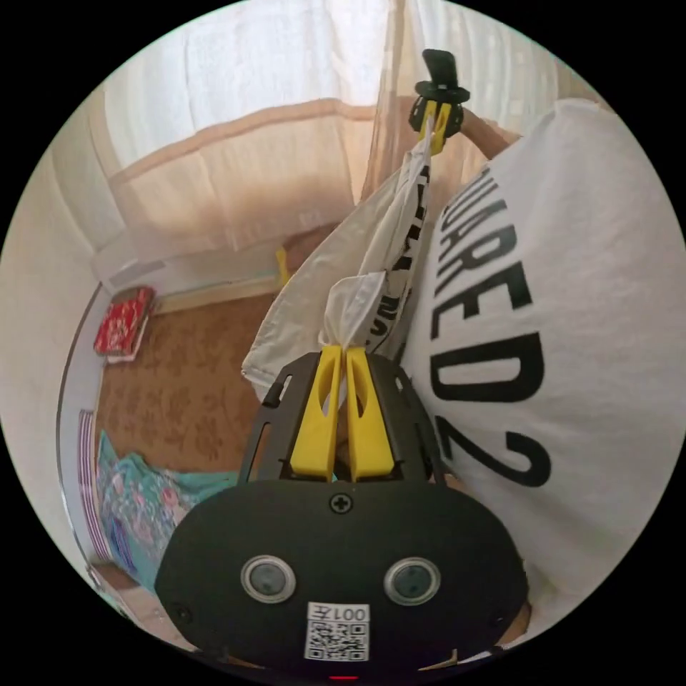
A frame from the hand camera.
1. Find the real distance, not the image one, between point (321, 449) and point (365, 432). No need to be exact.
Roughly 2 cm
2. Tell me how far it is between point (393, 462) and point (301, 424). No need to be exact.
Roughly 4 cm
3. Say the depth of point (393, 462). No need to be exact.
Roughly 6 cm
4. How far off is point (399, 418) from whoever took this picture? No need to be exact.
Roughly 8 cm
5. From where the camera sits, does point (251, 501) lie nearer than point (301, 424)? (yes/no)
Yes
